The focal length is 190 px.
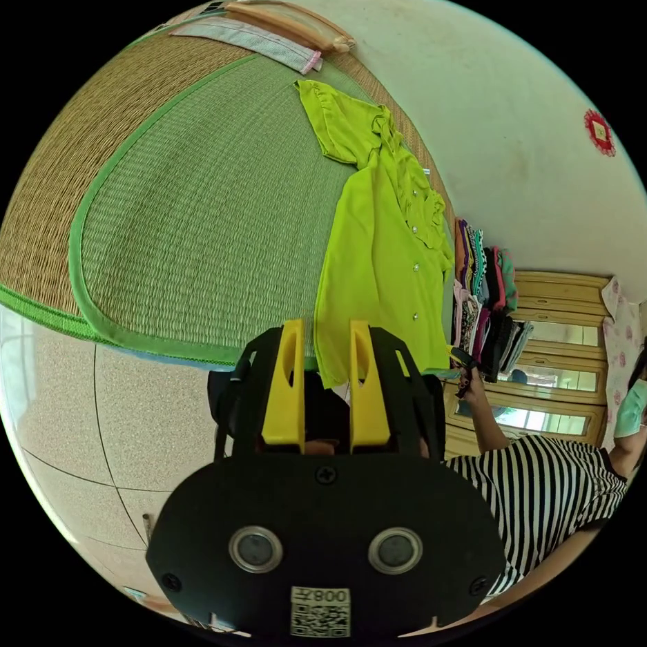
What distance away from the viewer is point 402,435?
60 mm

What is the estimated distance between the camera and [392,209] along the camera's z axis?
0.367 meters

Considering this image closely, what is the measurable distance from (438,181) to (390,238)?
78.0 cm

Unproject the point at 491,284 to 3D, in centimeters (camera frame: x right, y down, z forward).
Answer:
(121.4, -29.5, 106.1)

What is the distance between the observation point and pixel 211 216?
151 millimetres

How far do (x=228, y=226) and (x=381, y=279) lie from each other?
27.5cm

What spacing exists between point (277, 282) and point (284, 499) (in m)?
0.194

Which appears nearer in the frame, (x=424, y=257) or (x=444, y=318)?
(x=424, y=257)

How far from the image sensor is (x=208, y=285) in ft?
0.510

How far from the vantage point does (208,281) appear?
0.156 metres

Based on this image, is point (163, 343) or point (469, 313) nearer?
point (163, 343)

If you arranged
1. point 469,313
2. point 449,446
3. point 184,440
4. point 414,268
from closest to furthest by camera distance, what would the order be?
point 414,268 < point 184,440 < point 469,313 < point 449,446

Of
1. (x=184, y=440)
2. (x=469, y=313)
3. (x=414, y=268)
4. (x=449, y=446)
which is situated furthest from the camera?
(x=449, y=446)

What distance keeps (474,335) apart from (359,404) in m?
1.060

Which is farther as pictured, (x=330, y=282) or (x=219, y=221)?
(x=330, y=282)

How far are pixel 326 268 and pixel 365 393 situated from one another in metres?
0.195

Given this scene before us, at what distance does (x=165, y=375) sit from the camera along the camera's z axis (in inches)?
21.18

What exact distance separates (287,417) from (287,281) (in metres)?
0.170

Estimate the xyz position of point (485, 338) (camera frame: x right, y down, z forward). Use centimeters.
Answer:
(114.7, 9.9, 107.5)

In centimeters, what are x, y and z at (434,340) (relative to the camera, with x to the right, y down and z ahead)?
(39.8, 6.0, 62.4)

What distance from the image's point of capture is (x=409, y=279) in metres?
0.441

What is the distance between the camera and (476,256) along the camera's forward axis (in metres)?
0.847

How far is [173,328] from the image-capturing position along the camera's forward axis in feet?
0.445
